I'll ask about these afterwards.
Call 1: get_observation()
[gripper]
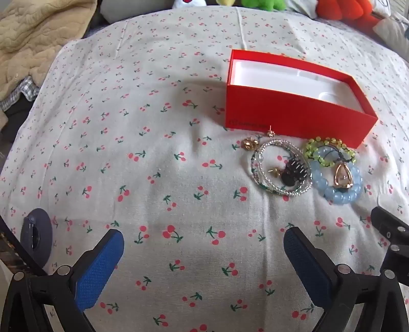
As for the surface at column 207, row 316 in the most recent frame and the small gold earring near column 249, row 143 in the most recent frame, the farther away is the small gold earring near column 249, row 143 in the most recent frame.
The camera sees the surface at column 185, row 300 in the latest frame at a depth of 117 millimetres.
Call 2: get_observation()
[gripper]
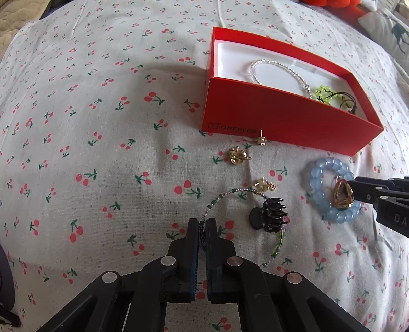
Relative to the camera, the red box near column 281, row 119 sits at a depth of 136 millimetres.
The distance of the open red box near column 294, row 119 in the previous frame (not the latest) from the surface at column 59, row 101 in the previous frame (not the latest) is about 448 millimetres.
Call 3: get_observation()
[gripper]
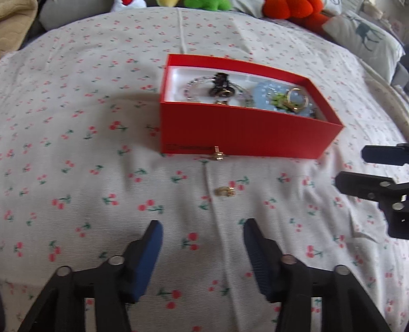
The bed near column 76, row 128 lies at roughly 165 millimetres from the camera.
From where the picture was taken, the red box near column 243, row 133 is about 154 millimetres away.
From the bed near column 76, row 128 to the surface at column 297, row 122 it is 220 millimetres.
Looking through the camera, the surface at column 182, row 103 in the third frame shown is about 126 millimetres away.
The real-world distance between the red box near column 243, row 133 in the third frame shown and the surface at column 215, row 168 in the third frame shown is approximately 39 millimetres.
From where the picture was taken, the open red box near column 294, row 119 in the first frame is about 178 millimetres away.
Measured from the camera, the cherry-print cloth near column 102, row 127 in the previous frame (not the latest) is 145 millimetres away.
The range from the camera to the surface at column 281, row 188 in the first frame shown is 166 millimetres.
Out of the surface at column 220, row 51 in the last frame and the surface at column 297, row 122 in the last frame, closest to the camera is the surface at column 297, row 122 in the last frame.
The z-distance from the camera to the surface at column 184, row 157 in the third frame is 168 millimetres.
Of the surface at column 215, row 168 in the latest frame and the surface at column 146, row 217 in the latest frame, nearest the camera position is the surface at column 146, row 217 in the latest frame.
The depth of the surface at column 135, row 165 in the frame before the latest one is 135 millimetres.
